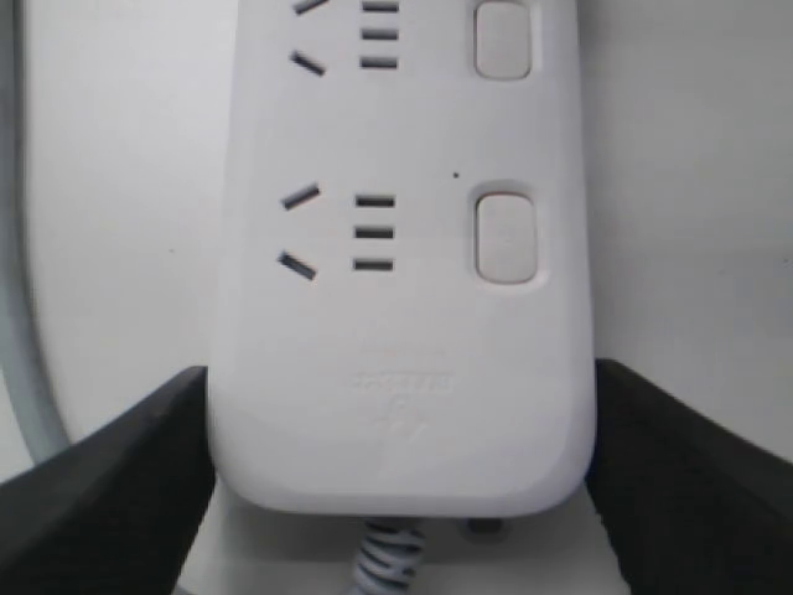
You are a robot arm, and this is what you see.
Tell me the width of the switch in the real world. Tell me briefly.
About 1.1 cm, judging by the image.
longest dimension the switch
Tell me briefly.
Looks like 1.7 cm.
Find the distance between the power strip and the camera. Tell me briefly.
The power strip sits about 10.7 cm away.
